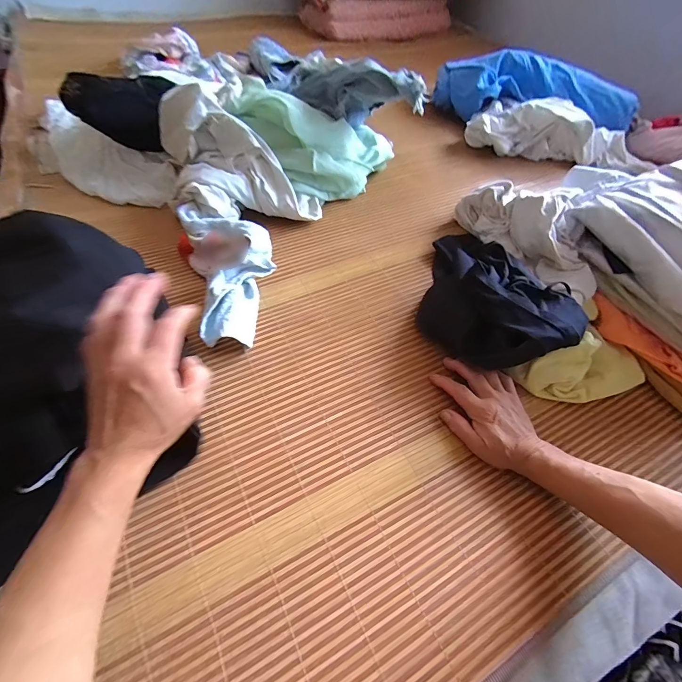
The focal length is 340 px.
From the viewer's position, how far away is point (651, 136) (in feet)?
2.764

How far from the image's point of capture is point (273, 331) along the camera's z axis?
46.7 cm

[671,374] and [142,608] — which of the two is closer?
[142,608]

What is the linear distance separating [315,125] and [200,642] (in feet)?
2.223

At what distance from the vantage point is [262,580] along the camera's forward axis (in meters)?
0.315

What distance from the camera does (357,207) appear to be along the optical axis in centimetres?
66.1

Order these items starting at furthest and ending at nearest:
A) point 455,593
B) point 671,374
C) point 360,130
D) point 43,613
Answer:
point 360,130
point 671,374
point 455,593
point 43,613

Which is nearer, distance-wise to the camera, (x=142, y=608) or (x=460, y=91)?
(x=142, y=608)

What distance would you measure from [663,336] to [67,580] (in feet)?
2.100

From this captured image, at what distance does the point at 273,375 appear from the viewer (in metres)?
0.431

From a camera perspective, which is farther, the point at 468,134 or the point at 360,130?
the point at 468,134

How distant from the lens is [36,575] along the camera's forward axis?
200mm

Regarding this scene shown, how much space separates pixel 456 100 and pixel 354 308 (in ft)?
2.494

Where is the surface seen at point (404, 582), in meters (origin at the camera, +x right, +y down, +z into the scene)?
(0.060, 0.227, 0.324)

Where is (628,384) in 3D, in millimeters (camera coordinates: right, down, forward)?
(378, 57, 455)

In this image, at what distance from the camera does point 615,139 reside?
2.584 ft

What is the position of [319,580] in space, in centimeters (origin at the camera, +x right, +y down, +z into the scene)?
(-2.0, 22.2, 32.0)

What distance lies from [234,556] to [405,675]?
174 mm

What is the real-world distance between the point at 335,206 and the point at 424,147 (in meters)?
0.320

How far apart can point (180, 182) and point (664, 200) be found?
0.701 meters

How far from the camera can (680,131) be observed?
31.50 inches

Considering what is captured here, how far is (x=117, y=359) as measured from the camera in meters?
0.254

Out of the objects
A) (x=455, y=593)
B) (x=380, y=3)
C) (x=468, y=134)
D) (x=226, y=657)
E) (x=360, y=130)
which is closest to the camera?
(x=226, y=657)
